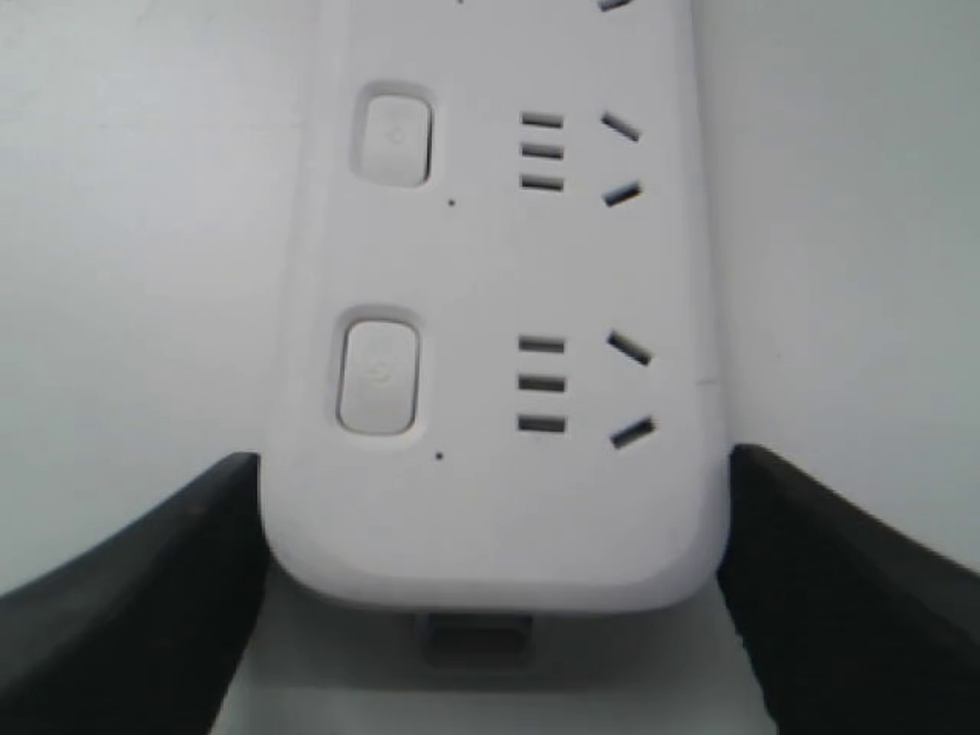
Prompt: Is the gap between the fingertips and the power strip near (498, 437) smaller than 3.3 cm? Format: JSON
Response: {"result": true}

